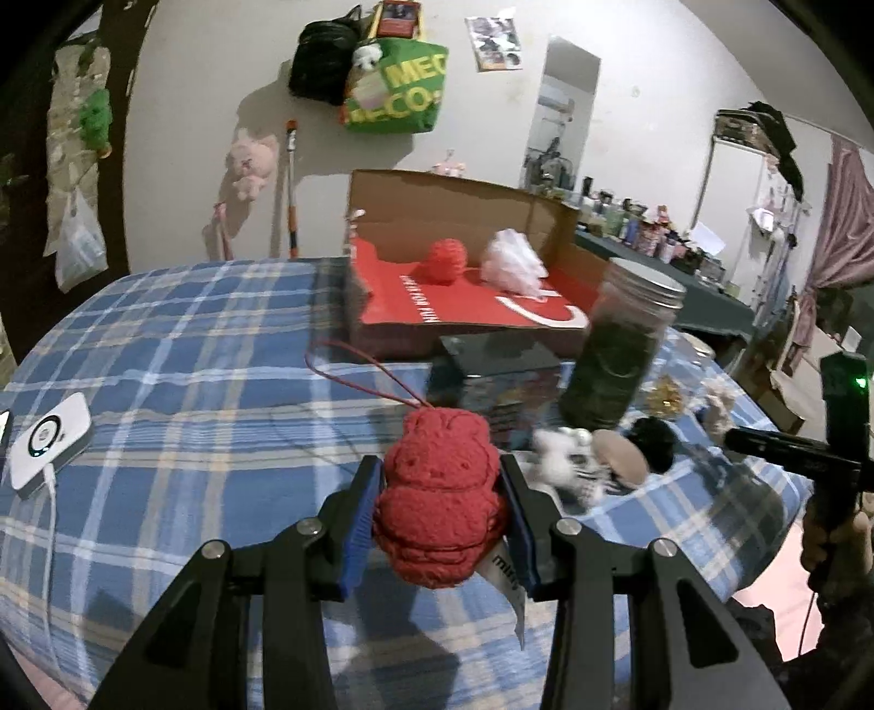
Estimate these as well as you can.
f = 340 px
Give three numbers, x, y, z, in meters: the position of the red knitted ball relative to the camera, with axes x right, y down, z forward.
0.013, -0.146, 0.391
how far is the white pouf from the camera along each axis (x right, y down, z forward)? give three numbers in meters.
0.100, -0.153, 0.414
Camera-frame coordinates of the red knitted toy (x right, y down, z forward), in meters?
0.001, 0.035, 0.091
